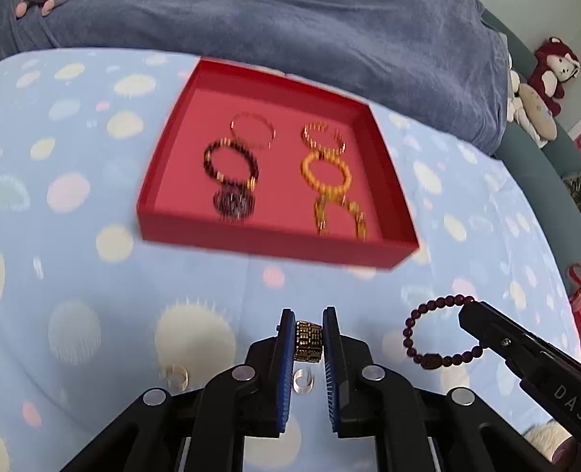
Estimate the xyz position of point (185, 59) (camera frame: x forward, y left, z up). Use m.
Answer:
(0.384, 0.171, 0.280)

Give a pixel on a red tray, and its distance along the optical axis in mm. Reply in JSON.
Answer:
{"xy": [270, 241], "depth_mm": 225}

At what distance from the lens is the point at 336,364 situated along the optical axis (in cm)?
8.1

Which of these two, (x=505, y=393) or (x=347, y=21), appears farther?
(x=347, y=21)

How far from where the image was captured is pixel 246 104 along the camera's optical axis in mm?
354

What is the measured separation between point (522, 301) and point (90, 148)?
2.025ft

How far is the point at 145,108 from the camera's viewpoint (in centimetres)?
29.9

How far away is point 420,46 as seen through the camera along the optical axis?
0.974 meters

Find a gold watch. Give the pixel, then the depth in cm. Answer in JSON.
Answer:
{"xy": [308, 347], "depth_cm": 11.8}

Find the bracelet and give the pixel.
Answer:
(441, 336)

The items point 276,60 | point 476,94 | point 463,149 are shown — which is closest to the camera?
point 463,149

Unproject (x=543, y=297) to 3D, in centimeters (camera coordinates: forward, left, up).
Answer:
(38.2, -46.4, -11.3)

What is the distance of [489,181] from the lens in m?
0.517

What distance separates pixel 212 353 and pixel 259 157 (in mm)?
208

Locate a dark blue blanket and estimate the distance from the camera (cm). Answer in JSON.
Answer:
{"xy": [259, 17], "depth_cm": 69.5}

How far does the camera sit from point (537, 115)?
1214mm

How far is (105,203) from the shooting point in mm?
223

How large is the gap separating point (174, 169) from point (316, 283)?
17.3 centimetres

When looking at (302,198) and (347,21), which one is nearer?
(302,198)

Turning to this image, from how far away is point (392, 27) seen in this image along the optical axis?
36.74 inches

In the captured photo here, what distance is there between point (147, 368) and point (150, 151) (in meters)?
0.206
